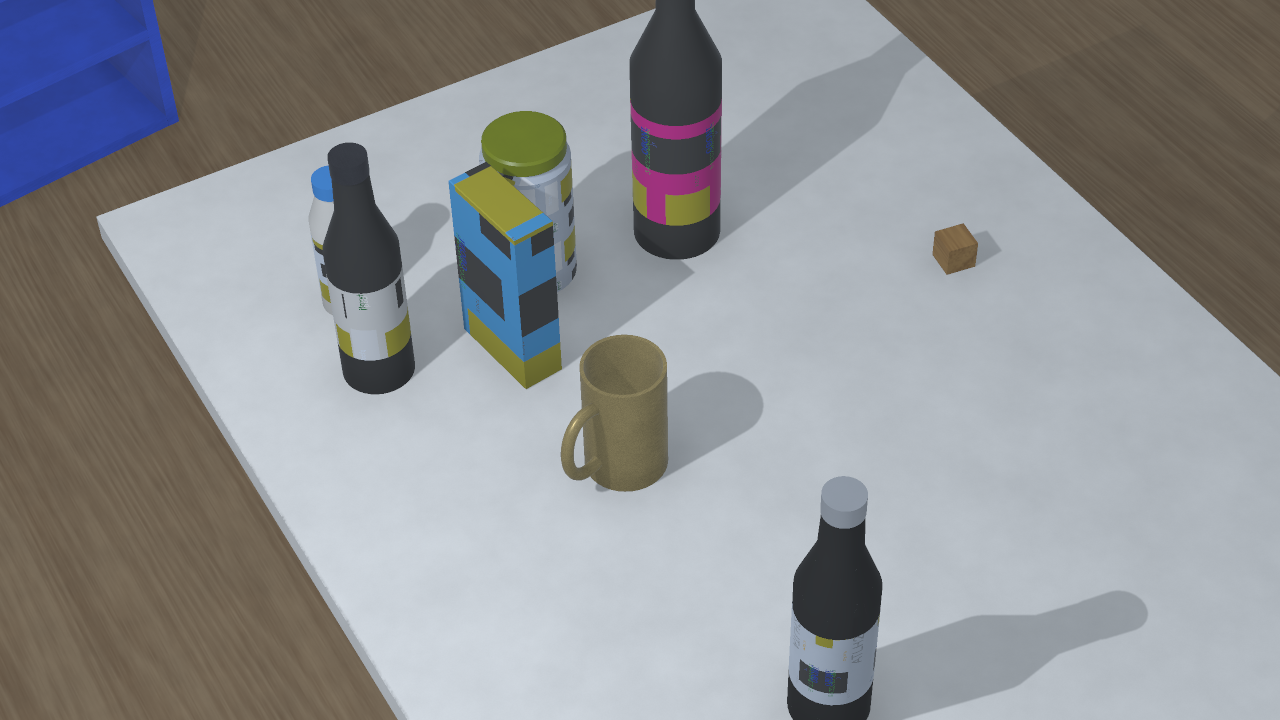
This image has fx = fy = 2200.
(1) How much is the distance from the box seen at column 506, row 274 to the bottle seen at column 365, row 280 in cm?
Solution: around 11 centimeters
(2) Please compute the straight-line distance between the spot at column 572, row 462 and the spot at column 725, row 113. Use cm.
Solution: around 50 centimeters
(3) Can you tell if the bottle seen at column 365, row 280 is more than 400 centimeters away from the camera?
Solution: no
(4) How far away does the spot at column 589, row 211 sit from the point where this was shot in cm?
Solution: around 195 centimeters
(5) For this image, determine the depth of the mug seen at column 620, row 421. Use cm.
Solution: around 166 centimeters
